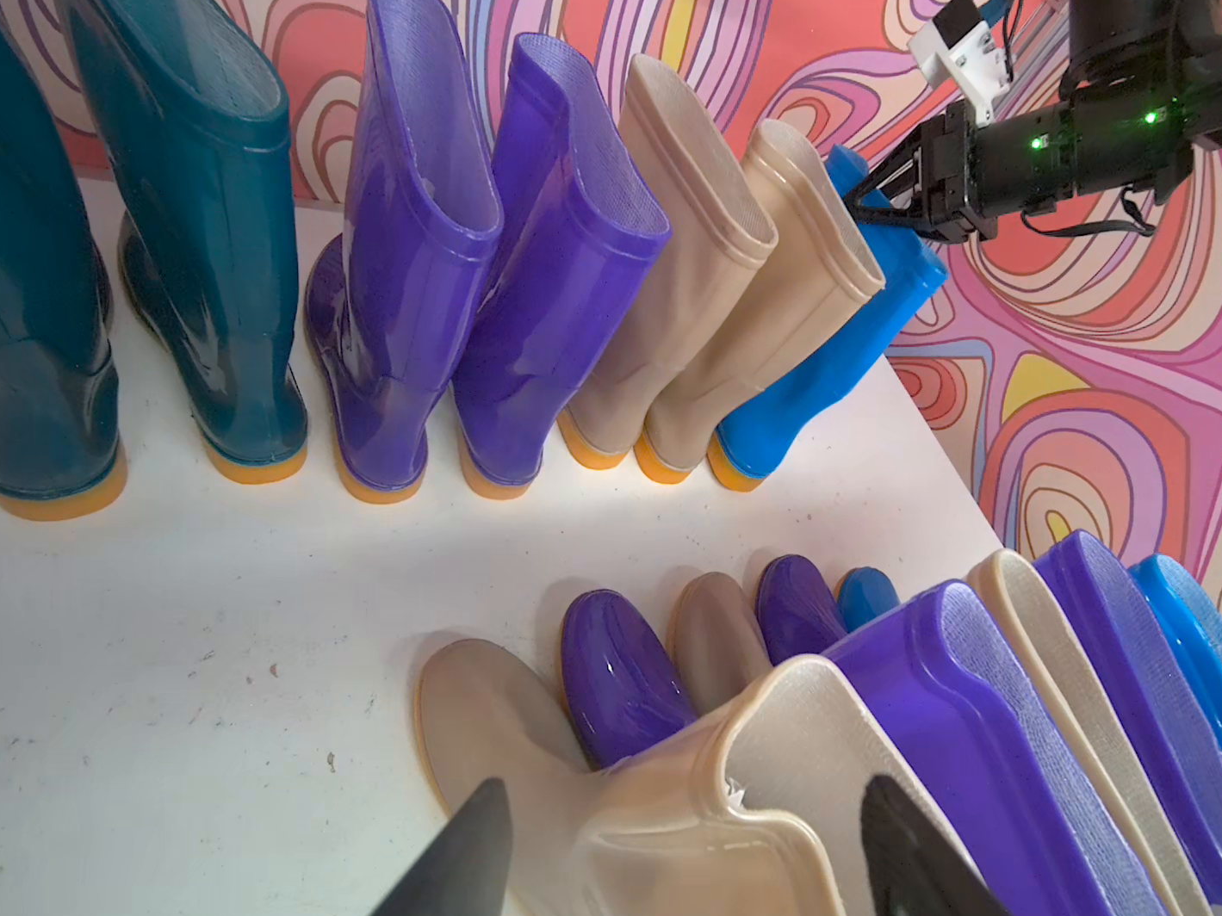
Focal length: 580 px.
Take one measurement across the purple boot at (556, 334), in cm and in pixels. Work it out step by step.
Real span ≈ 25.5 cm
Opposite edges: (532, 478), (599, 91)
Span in the image = sqrt((599 - 532)^2 + (478 - 91)^2) = 393 px
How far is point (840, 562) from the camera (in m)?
0.625
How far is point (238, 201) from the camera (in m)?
0.229
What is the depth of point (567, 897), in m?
0.282
